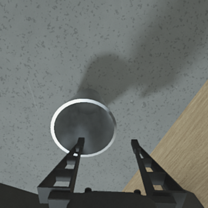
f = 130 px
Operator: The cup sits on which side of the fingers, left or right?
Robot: Left.
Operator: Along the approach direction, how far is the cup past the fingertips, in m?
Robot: Approximately 0.049 m.
